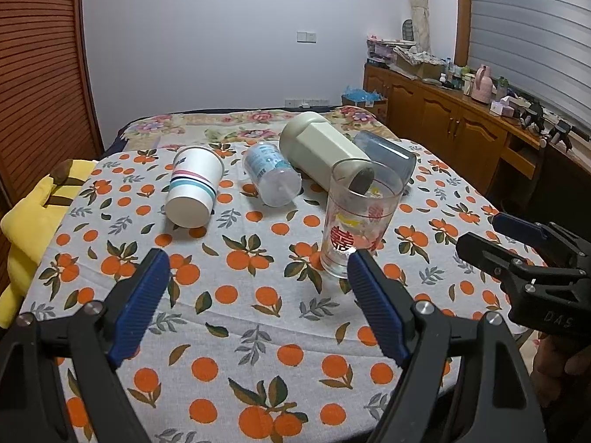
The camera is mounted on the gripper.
- To check whether a tray fits between them, you run a ruler from the striped paper cup toward the yellow plush toy. Which way in the picture does it point, left or right?
= left
- Is the striped paper cup's pixel column index in the image lower than the yellow plush toy's?
= no
